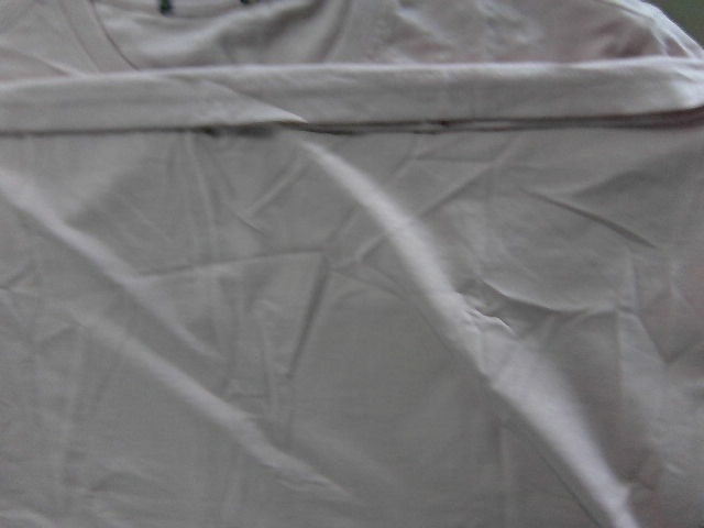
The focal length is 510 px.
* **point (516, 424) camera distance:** 27 cm
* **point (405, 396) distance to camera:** 28 cm
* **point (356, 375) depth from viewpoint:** 28 cm
